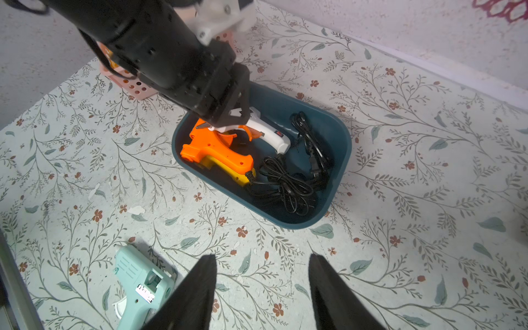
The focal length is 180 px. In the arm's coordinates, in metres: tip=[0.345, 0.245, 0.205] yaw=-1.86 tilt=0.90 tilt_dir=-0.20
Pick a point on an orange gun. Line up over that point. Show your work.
Orange gun: at (208, 150)
Where the gripper would land: (277, 258)
Gap right in the picture ≈ -0.101 m
Gap up in the picture ≈ 0.138 m
Picture right, in the arm's axes = (cos(yaw), sin(yaw)) = (cos(-1.86), sin(-1.86)) = (-0.285, -0.958)
Picture up, in the arm's axes = (-sin(yaw), cos(yaw)) = (0.958, -0.285)
Move = gap right × picture right + gap up × picture up = -0.101 × (-0.285, -0.958) + 0.138 × (0.958, -0.285) = (0.161, 0.057) m
New position = tip + move = (0.345, 0.245) + (0.161, 0.057) = (0.506, 0.302) m
Length of the move = √(0.161² + 0.057²) = 0.171 m
Already lined up (within 0.02 m)? 0.171 ≥ 0.02, so no
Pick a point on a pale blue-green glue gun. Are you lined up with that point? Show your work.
Pale blue-green glue gun: at (147, 284)
Where the gripper would land: (277, 258)
Gap right in the picture ≈ -0.178 m
Gap up in the picture ≈ -0.033 m
Picture right, in the arm's axes = (cos(yaw), sin(yaw)) = (cos(-1.86), sin(-1.86)) = (-0.285, -0.958)
Picture up, in the arm's axes = (-sin(yaw), cos(yaw)) = (0.958, -0.285)
Move = gap right × picture right + gap up × picture up = -0.178 × (-0.285, -0.958) + (-0.033) × (0.958, -0.285) = (0.019, 0.180) m
New position = tip + move = (0.345, 0.245) + (0.019, 0.180) = (0.364, 0.425) m
Length of the move = √(0.019² + 0.180²) = 0.181 m
Lined up (within 0.02 m)? 0.181 ≥ 0.02, so no
